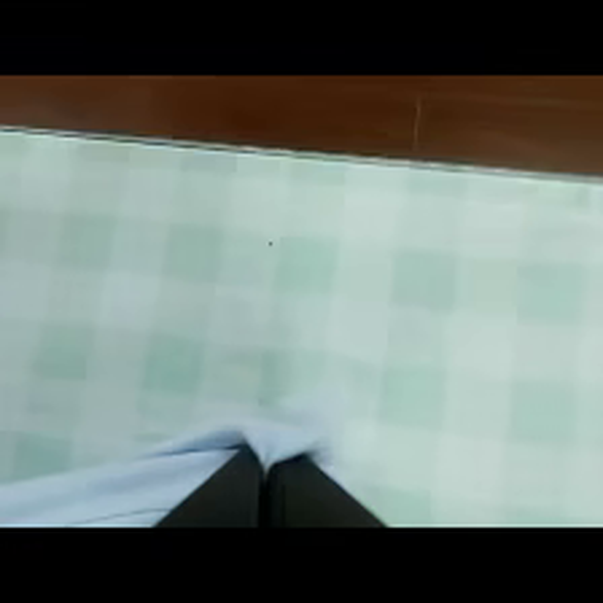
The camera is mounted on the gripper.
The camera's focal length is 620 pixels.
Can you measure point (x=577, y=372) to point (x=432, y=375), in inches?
about 3.6 in
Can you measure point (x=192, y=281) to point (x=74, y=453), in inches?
about 5.6 in
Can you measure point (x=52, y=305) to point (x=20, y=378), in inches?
about 2.2 in
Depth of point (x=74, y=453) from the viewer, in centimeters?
about 41.4 cm
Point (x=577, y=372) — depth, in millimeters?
about 396 mm
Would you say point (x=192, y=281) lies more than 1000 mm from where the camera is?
no
